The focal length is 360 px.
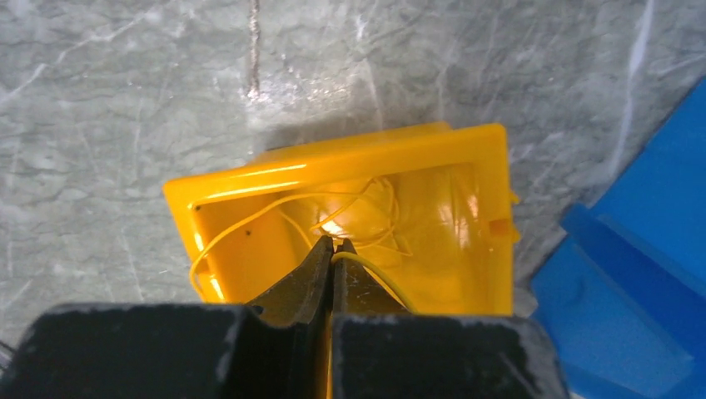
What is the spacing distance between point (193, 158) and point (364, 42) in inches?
4.54

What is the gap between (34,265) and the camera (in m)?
0.248

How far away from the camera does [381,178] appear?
0.645 feet

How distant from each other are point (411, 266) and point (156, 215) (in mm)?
161

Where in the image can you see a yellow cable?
(375,269)

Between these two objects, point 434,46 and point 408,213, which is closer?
point 434,46

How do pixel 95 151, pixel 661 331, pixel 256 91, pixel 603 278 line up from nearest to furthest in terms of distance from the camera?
pixel 661 331 < pixel 603 278 < pixel 256 91 < pixel 95 151

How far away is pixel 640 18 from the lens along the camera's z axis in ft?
0.530

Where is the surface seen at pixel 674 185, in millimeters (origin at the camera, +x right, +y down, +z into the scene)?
(136, -7, 150)

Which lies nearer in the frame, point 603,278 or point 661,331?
point 661,331

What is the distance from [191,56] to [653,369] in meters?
0.236

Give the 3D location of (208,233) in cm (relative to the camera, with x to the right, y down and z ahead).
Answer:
(-5.4, 1.2, 13.6)

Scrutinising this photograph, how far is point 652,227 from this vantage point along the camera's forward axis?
0.148 meters

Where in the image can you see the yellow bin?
[466, 159]

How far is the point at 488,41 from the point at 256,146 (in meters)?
0.131

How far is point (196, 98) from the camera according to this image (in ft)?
0.638

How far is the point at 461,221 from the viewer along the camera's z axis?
0.199 m

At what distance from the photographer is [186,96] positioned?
0.194 metres

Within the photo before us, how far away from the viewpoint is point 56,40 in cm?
19.0
